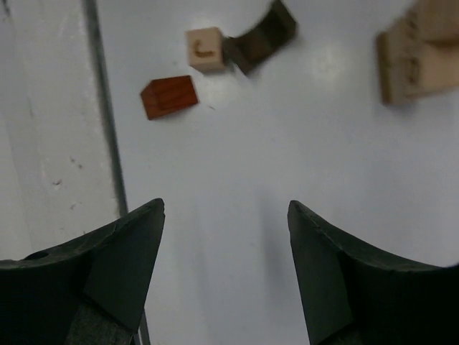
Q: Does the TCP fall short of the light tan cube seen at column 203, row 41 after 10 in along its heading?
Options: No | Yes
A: No
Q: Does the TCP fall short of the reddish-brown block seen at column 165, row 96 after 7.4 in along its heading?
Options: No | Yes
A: No
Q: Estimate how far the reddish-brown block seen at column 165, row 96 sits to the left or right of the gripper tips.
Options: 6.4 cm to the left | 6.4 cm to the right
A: 6.4 cm to the left
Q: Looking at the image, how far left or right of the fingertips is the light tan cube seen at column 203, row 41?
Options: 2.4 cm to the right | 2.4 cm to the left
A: 2.4 cm to the left
